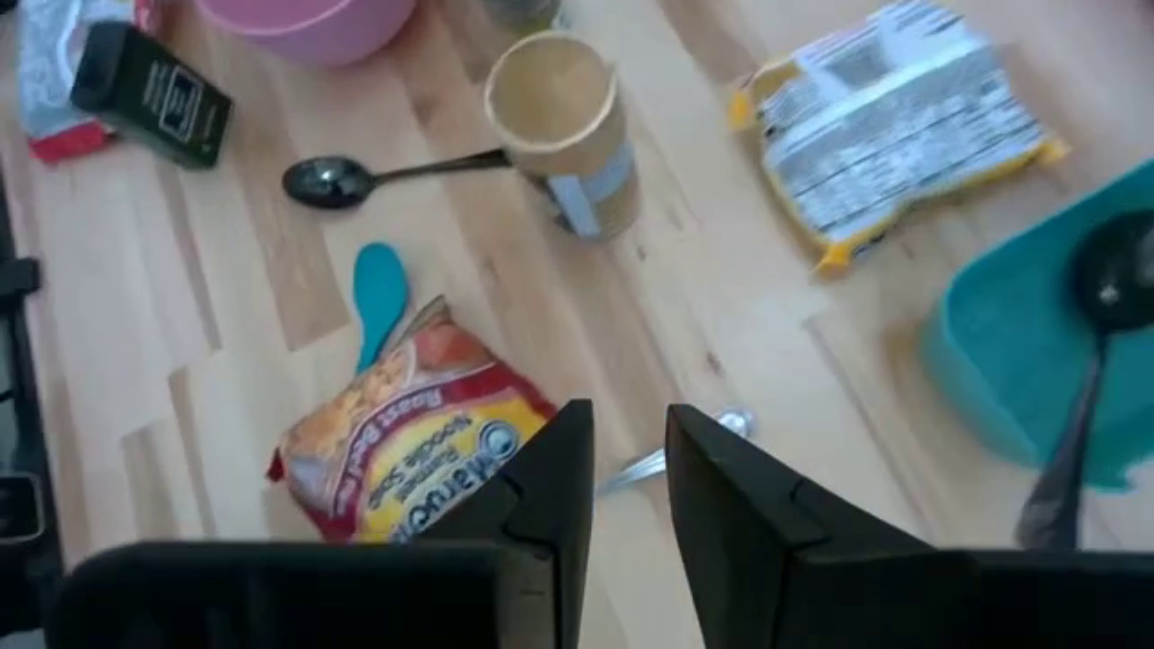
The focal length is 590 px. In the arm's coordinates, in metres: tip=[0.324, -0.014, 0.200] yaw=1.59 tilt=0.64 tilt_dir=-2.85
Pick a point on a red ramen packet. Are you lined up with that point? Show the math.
Red ramen packet: at (415, 435)
Where the gripper would land, going straight down: (678, 462)
Error right in the image ≈ -0.128 m
Error up in the image ≈ 0.012 m
Image right, in the arm's axes = (cos(yaw), sin(yaw)) = (cos(1.59), sin(1.59)) = (-0.019, 1.000)
Image up, in the arm's axes = (-sin(yaw), cos(yaw)) = (-1.000, -0.019)
Move = error right × image right + error up × image up = -0.128 × (-0.019, 1.000) + 0.012 × (-1.000, -0.019) = (-0.010, -0.128) m
New position = tip + move = (0.324, -0.014) + (-0.010, -0.128) = (0.314, -0.142) m
Distance to move = √((-0.010)² + (-0.128)²) = 0.128 m
Lined up (within 0.02 m)? 0.128 ≥ 0.02, so no
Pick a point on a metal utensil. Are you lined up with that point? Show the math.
Metal utensil: at (646, 467)
Where the gripper would land, going straight down: (678, 462)
Error right in the image ≈ -0.017 m
Error up in the image ≈ -0.003 m
Image right, in the arm's axes = (cos(yaw), sin(yaw)) = (cos(1.59), sin(1.59)) = (-0.019, 1.000)
Image up, in the arm's axes = (-sin(yaw), cos(yaw)) = (-1.000, -0.019)
Move = error right × image right + error up × image up = -0.017 × (-0.019, 1.000) + (-0.003) × (-1.000, -0.019) = (0.003, -0.017) m
New position = tip + move = (0.324, -0.014) + (0.003, -0.017) = (0.327, -0.031) m
Distance to move = √(0.003² + (-0.017)²) = 0.017 m
Lined up (within 0.02 m)? 0.017 < 0.02, so yes
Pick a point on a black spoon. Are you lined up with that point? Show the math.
Black spoon: at (1111, 267)
Where the gripper would land, going straight down: (678, 462)
Error right in the image ≈ 0.204 m
Error up in the image ≈ 0.085 m
Image right, in the arm's axes = (cos(yaw), sin(yaw)) = (cos(1.59), sin(1.59)) = (-0.019, 1.000)
Image up, in the arm's axes = (-sin(yaw), cos(yaw)) = (-1.000, -0.019)
Move = error right × image right + error up × image up = 0.204 × (-0.019, 1.000) + 0.085 × (-1.000, -0.019) = (-0.089, 0.202) m
New position = tip + move = (0.324, -0.014) + (-0.089, 0.202) = (0.235, 0.188) m
Distance to move = √((-0.089)² + 0.202²) = 0.221 m
Lined up (within 0.02 m)? 0.221 ≥ 0.02, so no
